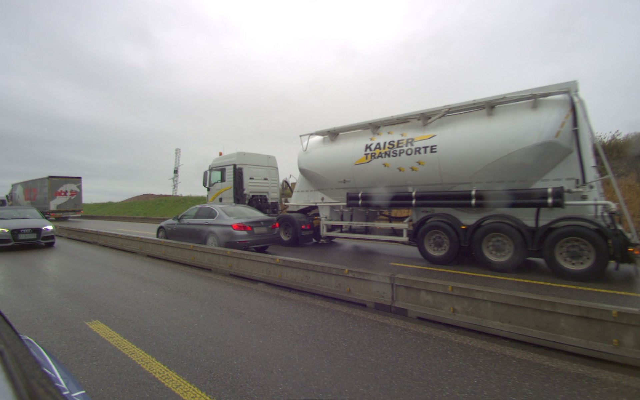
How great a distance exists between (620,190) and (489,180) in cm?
215

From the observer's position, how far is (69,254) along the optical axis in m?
9.89

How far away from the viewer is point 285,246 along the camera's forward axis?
7256 millimetres

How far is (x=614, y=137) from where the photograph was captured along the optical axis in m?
5.93

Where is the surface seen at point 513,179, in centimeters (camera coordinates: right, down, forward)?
(417, -39, 700)

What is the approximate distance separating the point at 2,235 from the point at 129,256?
5484 mm

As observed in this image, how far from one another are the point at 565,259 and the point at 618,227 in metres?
1.01

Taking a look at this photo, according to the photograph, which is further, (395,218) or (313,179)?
(313,179)

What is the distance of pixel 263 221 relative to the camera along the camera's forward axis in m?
7.84

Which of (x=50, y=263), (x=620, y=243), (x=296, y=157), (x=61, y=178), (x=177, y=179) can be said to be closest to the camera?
(x=620, y=243)

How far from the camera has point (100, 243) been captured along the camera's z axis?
38.9ft

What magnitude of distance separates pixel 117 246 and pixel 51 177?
82.1 ft

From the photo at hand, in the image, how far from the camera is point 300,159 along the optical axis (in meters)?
14.0

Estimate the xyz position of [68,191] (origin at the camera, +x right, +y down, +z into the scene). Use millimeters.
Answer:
(-22100, -633, 29762)

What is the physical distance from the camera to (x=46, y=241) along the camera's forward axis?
1215 cm

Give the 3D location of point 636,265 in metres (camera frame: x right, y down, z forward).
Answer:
(5.78, 1.17, 5.99)

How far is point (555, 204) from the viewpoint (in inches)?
258

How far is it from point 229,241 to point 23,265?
506 centimetres

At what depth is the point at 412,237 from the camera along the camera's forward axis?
10.2 metres

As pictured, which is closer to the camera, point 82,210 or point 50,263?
point 50,263

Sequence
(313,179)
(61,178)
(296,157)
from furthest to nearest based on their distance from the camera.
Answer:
(61,178)
(296,157)
(313,179)

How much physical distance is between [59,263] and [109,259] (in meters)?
1.07

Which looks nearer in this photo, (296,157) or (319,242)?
(319,242)
